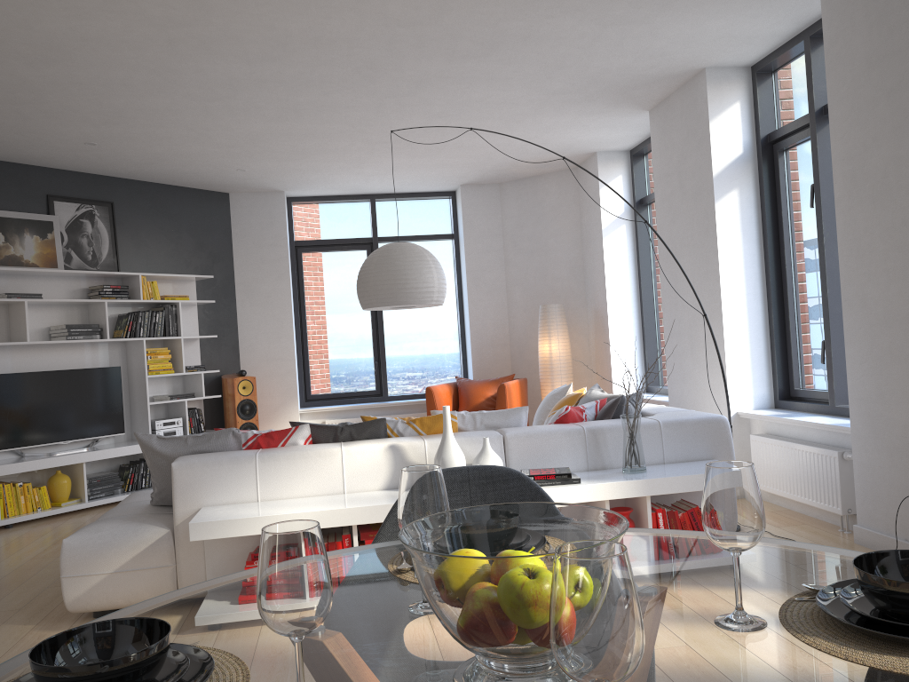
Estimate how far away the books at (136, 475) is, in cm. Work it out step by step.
Endpoints: (138, 462), (135, 490)
Physical size ≈ 25.2 cm
Apparent size = √((138 - 135)² + (490 - 462)²) = 28 px
Focal length ≈ 790 px
Depth = focal length × physical size / apparent size = 790 × 25.2 / 28 = 711.0 cm
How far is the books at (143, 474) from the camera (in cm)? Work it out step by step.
Endpoints: (143, 458), (141, 489)
Physical size ≈ 27.9 cm
Apparent size = √((143 - 141)² + (489 - 458)²) = 31 px
Depth = focal length × physical size / apparent size = 790 × 27.9 / 31 = 711.0 cm
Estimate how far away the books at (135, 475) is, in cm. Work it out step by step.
Endpoints: (138, 459), (134, 490)
Physical size ≈ 28.7 cm
Apparent size = √((138 - 134)² + (490 - 459)²) = 31 px
Depth = focal length × physical size / apparent size = 790 × 28.7 / 31 = 731.4 cm
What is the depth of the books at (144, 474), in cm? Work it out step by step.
Endpoints: (143, 459), (143, 489)
Physical size ≈ 26.9 cm
Apparent size = 489 - 459 = 30 px
Depth = focal length × physical size / apparent size = 790 × 26.9 / 30 = 708.4 cm
